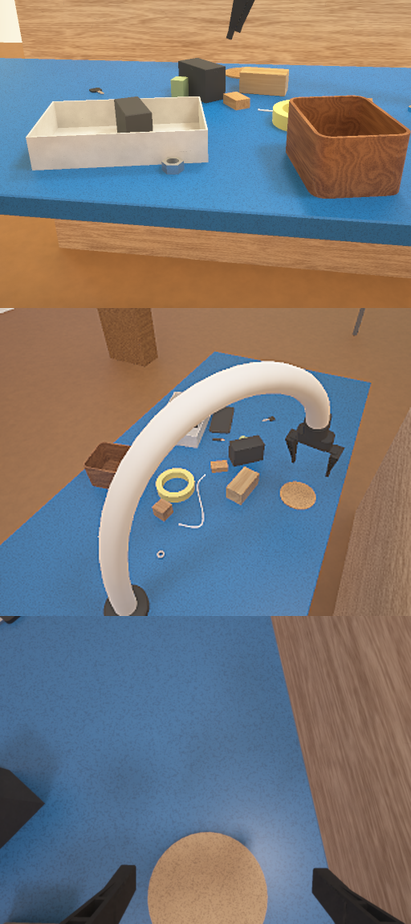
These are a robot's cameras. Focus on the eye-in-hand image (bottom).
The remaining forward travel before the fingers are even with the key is 0.148 m.
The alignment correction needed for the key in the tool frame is 0.215 m left and 0.199 m up.
